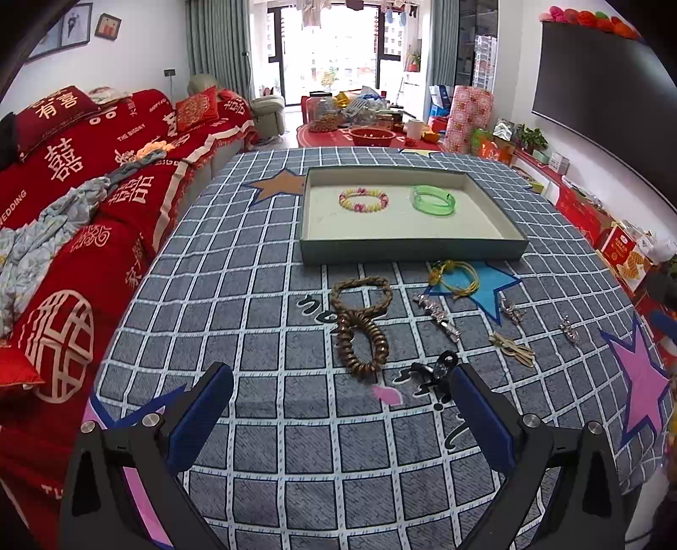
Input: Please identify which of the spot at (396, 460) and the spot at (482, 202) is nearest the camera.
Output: In the depth comparison of the spot at (396, 460) and the spot at (482, 202), the closer one is the spot at (396, 460).
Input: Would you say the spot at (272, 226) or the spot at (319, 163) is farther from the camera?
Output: Of the spot at (272, 226) and the spot at (319, 163), the more distant from the viewpoint is the spot at (319, 163).
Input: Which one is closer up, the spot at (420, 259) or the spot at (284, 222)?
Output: Comparing the spot at (420, 259) with the spot at (284, 222), the nearer to the camera is the spot at (420, 259).
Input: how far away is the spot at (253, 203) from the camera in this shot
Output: From the look of it, the spot at (253, 203) is 38.8 centimetres from the camera.
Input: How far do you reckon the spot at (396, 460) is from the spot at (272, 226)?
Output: The vector from the spot at (396, 460) to the spot at (272, 226) has a length of 30.9 centimetres.
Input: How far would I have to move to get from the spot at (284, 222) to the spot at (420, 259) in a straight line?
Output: Between the spot at (284, 222) and the spot at (420, 259), the distance is 18.8 centimetres.
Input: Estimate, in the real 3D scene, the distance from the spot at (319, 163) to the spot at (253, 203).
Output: The vector from the spot at (319, 163) to the spot at (253, 203) has a length of 19.5 centimetres.
